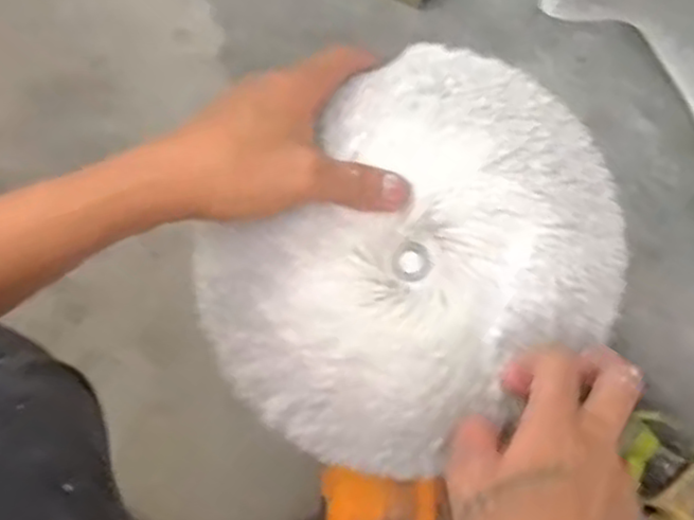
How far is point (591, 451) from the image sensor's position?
0.376m

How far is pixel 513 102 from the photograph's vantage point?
433mm

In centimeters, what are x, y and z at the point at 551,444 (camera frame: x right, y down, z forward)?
(9.8, 8.8, 37.3)

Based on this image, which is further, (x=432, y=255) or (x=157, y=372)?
(x=157, y=372)

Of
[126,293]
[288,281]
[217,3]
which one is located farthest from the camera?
[217,3]

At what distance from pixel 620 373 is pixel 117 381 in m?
0.391

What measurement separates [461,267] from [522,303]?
0.130 feet

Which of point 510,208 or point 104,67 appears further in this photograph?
point 104,67

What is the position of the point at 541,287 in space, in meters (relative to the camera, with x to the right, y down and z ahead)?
(0.106, 0.015, 0.427)

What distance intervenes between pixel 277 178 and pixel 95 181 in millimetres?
86

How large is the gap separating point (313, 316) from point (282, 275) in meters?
0.028

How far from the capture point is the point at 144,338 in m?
0.608

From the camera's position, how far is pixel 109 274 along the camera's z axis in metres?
0.617

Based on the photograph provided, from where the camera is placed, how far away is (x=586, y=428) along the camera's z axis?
1.246 ft

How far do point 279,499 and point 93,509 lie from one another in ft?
1.190

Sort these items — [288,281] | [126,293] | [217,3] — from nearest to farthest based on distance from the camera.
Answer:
[288,281] < [126,293] < [217,3]

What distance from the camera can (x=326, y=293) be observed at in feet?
1.369

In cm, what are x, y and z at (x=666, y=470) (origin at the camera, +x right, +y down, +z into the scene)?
(23.0, 15.2, 56.4)

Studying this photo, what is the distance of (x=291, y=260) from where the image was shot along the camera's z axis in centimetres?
42.2

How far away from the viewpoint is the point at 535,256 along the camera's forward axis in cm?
42.5

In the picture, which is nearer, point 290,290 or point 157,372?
point 290,290

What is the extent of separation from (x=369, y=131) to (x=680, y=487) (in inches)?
13.72

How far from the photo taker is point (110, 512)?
0.269m
